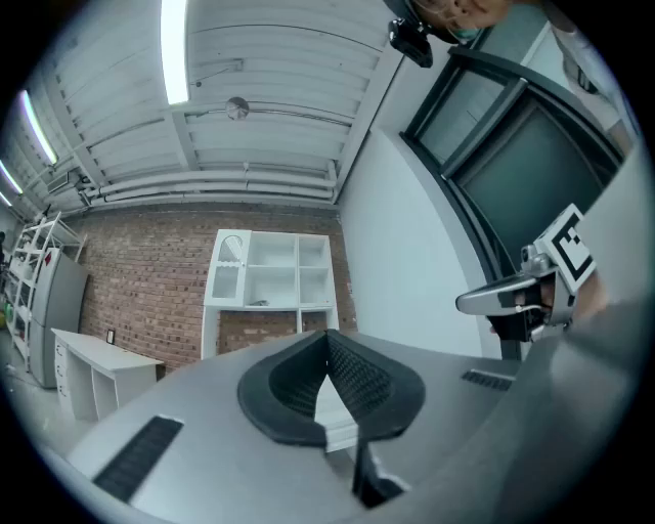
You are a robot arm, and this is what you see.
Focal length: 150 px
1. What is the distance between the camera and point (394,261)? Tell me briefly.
Roughly 1.06 m.
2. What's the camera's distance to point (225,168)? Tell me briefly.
Estimated at 1.60 m.
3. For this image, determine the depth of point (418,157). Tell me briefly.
I'd say 1.06 m.
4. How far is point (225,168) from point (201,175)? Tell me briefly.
approx 0.48 m
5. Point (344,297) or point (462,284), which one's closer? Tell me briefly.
Point (462,284), by the look of it.
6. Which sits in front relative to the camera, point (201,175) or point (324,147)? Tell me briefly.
Point (201,175) sits closer.
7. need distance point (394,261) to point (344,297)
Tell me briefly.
It comes to 0.74 m.
